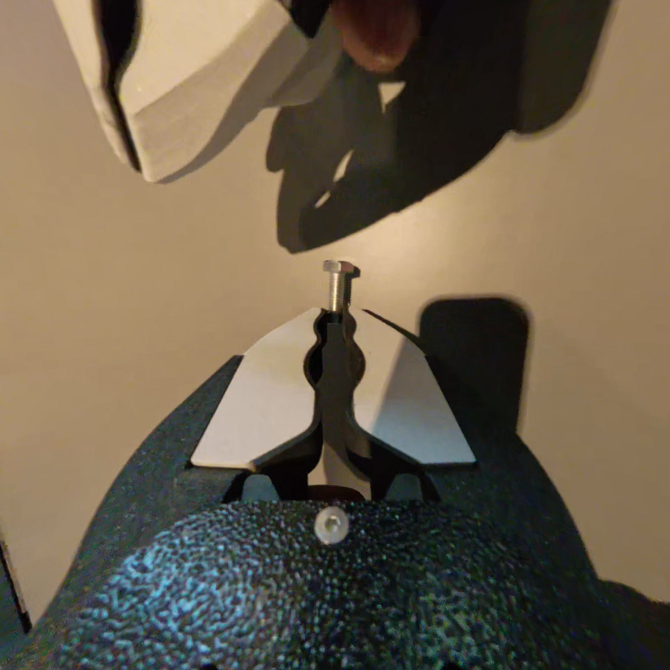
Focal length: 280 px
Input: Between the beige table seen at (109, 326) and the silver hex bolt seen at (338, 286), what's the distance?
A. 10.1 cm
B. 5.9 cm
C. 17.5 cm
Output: C. 17.5 cm
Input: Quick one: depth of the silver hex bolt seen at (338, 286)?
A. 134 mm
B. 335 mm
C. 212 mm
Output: A. 134 mm
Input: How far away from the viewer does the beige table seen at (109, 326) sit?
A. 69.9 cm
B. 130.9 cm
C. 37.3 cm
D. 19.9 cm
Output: D. 19.9 cm
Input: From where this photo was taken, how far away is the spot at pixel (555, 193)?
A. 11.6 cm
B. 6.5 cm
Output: A. 11.6 cm
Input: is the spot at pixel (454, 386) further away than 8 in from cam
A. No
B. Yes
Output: A. No
